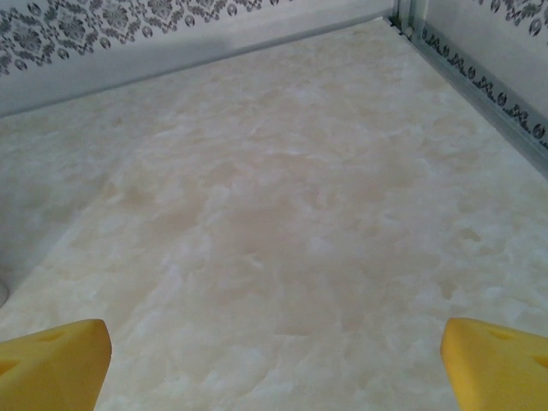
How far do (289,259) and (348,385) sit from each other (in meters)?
0.093

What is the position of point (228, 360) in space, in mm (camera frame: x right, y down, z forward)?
(-29, 97, 215)

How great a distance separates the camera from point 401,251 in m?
0.243

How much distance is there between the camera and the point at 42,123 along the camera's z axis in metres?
0.431

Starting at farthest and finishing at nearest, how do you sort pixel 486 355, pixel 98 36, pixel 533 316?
pixel 98 36
pixel 533 316
pixel 486 355

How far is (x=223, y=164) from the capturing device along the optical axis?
12.95 inches

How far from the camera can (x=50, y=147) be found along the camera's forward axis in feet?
1.293

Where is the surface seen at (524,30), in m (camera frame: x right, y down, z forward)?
(0.245, -0.175, 0.326)

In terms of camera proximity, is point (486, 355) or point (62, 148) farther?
point (62, 148)

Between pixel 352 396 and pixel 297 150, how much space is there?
0.698 ft

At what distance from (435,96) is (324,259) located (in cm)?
22.1

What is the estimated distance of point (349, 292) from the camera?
23.0 centimetres

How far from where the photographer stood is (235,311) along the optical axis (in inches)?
9.22

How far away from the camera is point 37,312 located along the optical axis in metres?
0.259

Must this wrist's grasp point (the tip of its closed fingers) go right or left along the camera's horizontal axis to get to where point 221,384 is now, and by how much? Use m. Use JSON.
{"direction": "left", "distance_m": 0.033}

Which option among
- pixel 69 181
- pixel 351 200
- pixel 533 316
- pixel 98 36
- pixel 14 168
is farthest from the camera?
pixel 98 36

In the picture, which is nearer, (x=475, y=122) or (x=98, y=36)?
(x=475, y=122)

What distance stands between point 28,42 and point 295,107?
1.212 ft

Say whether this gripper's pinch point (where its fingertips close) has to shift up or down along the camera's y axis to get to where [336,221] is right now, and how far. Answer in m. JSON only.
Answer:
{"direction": "up", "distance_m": 0.026}

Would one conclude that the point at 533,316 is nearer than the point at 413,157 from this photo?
Yes

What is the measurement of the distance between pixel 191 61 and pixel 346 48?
0.739 ft

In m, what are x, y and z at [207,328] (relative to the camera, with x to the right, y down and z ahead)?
(-0.046, 0.082, 0.230)

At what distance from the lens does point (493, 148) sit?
0.288m

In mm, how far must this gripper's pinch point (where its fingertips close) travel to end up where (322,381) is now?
128

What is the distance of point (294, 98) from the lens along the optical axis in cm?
37.9

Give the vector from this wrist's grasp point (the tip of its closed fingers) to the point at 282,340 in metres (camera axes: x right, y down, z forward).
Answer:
(0.005, 0.049, 0.124)

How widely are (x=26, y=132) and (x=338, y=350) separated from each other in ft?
1.495
